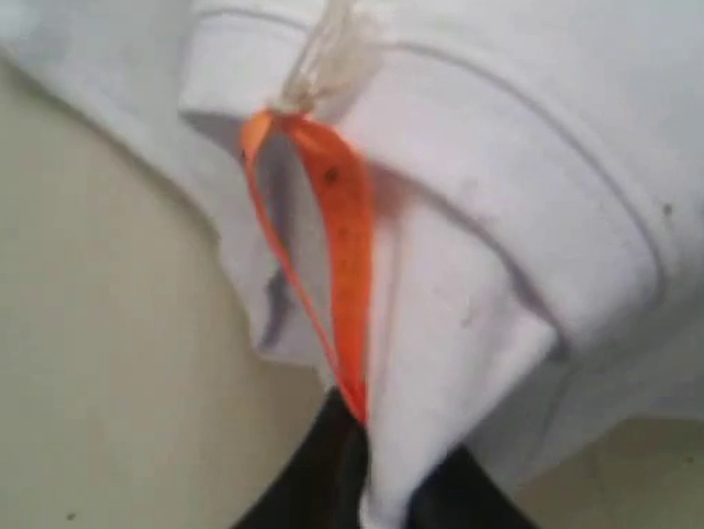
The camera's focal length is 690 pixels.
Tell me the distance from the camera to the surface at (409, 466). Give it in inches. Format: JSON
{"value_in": 3.5}
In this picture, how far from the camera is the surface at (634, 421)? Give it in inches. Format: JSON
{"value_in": 9.0}
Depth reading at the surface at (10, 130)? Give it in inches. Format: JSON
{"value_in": 11.2}
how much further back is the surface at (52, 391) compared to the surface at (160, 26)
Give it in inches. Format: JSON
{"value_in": 2.5}
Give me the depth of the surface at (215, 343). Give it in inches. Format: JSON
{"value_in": 10.9}
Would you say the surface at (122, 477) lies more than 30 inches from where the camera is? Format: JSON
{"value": false}
